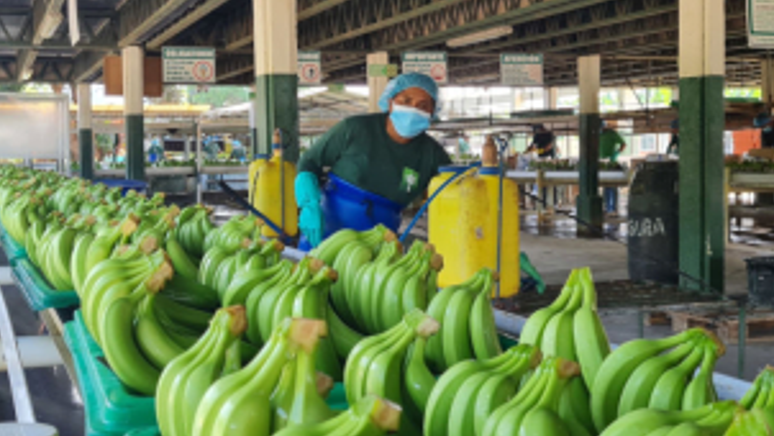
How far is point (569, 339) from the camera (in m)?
1.69
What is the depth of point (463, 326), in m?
1.80
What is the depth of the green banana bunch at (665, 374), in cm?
139.9
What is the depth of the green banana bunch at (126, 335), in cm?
198.3
